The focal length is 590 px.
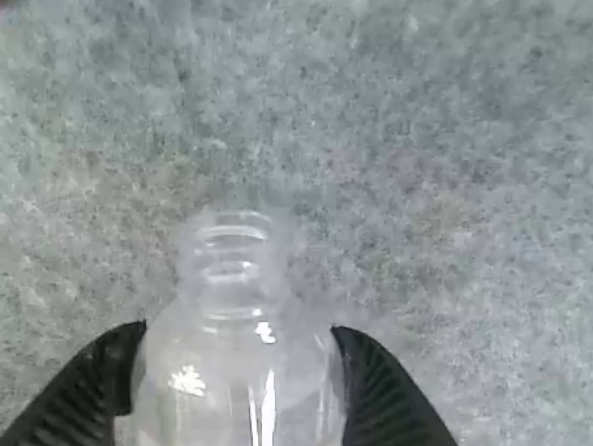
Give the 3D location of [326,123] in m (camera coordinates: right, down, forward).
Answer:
(0.009, -0.030, 0.177)

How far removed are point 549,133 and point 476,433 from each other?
110 millimetres

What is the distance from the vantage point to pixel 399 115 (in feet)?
0.586

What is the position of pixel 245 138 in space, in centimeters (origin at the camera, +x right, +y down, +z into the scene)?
(-1.5, -2.5, 17.6)

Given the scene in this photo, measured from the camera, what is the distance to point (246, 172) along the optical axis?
179 millimetres

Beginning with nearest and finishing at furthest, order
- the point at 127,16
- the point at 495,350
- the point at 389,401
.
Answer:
1. the point at 389,401
2. the point at 127,16
3. the point at 495,350

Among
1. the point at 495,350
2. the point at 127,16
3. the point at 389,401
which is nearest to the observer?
the point at 389,401

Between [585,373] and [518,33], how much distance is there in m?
0.122

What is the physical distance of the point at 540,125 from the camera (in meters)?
0.184

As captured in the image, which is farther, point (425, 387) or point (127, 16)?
point (425, 387)

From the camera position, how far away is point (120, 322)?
191 millimetres

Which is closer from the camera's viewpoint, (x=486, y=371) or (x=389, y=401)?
(x=389, y=401)

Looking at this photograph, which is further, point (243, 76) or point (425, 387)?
point (425, 387)

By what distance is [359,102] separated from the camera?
0.578ft

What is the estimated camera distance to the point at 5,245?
0.179 meters

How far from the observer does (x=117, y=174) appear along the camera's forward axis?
17.5 centimetres

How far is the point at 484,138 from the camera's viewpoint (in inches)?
7.22

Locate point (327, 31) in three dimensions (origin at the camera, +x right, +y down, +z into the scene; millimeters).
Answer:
(9, -54, 169)

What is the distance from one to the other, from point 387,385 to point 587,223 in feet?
0.394

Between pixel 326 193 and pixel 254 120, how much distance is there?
3.2cm

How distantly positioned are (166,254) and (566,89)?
131mm

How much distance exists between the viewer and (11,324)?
0.187m

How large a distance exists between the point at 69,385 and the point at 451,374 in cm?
14.6
